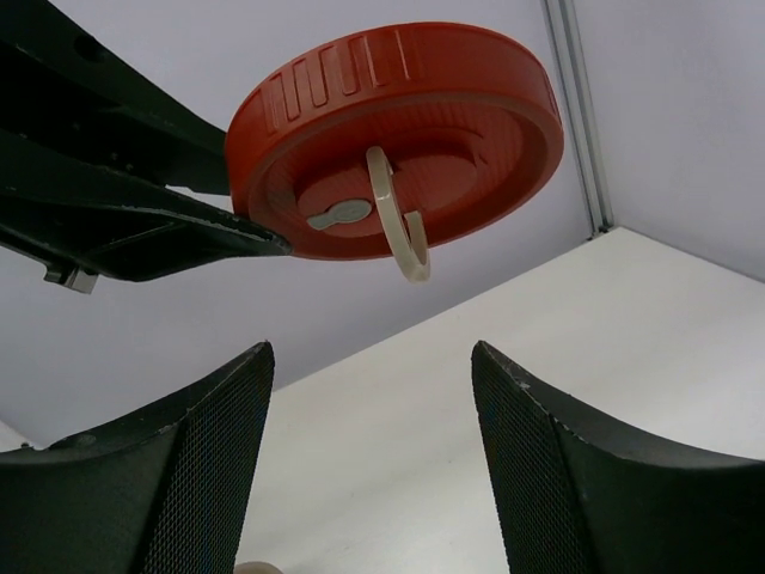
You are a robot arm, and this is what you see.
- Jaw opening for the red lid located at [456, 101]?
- 3.9 inches
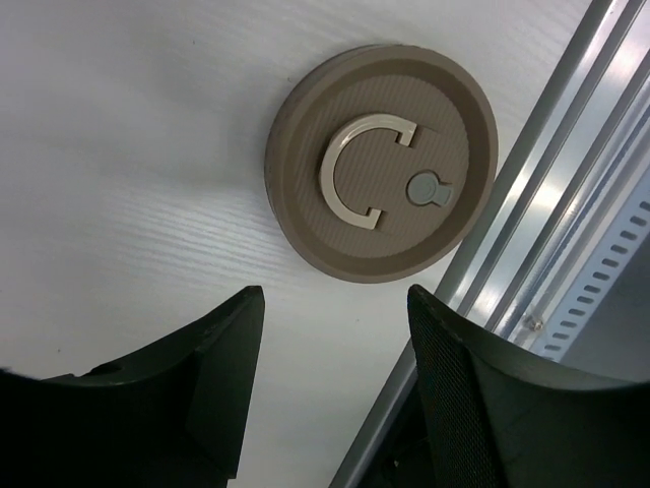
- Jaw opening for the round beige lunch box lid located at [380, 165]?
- 4.5 inches
